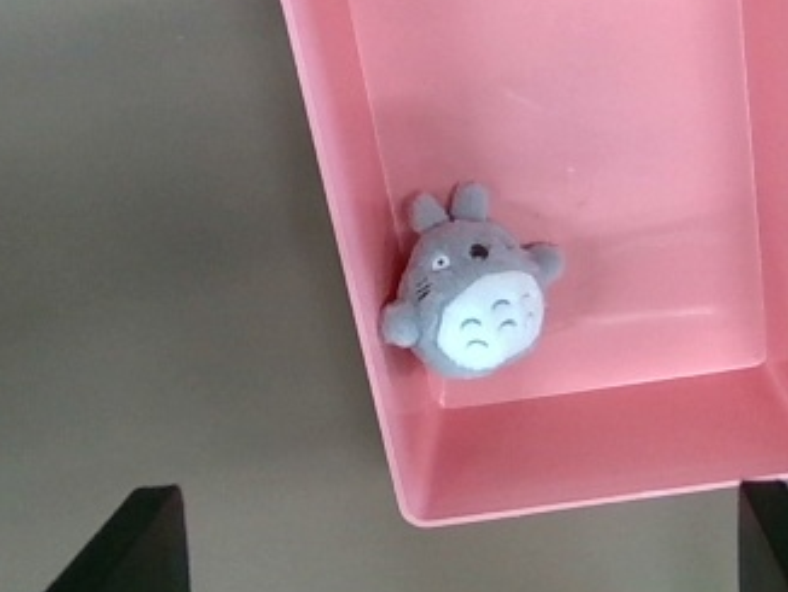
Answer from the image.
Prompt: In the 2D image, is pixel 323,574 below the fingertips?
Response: Yes

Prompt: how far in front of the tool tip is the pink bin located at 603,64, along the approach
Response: ~38.5 cm

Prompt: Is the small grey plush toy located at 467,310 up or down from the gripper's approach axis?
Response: Down

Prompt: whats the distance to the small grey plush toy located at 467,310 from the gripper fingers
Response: ~34.5 cm

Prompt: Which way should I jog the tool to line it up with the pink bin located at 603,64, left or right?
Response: Right

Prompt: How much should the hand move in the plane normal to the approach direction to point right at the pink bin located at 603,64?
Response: Right 5.9 cm and up 7.0 cm

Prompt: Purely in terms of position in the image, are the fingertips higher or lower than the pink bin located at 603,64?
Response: Lower

